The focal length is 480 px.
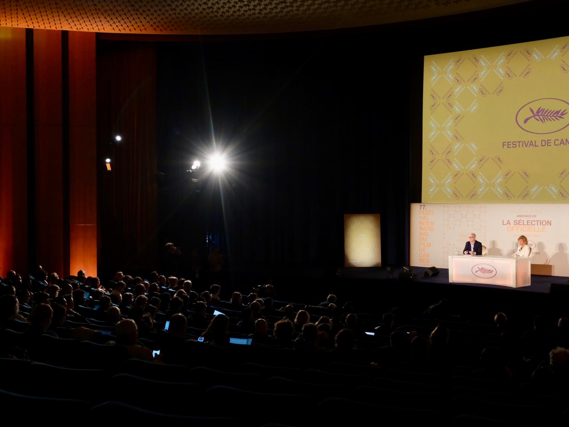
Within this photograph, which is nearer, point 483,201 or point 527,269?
point 527,269

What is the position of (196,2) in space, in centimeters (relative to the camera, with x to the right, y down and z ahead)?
(-192, -461, 1060)

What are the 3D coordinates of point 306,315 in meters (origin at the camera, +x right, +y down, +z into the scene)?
(0.26, 1.19, 5.69)

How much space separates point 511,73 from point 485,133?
4.82 feet

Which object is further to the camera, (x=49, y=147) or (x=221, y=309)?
(x=49, y=147)

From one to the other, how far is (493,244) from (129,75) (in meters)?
10.9

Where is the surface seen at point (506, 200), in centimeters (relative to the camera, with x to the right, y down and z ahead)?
(518, -31, 1125)

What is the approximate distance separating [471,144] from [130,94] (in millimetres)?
9482

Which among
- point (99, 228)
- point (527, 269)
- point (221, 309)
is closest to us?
point (221, 309)

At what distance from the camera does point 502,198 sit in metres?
11.3

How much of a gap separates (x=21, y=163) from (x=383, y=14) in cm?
927

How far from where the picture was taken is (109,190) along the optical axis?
14064mm

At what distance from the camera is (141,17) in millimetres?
11353

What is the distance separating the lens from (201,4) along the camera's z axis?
35.0 ft

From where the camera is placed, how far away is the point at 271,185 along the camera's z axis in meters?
14.8

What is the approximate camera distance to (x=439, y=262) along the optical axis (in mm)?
12665

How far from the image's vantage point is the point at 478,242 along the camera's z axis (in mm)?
10468

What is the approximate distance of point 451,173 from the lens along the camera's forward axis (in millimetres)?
12031

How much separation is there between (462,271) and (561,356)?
6.48 meters

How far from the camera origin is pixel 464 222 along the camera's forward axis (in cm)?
1226

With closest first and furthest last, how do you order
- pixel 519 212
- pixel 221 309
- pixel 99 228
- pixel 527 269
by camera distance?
pixel 221 309, pixel 527 269, pixel 519 212, pixel 99 228

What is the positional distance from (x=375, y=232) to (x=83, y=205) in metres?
7.68

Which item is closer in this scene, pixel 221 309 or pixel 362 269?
pixel 221 309
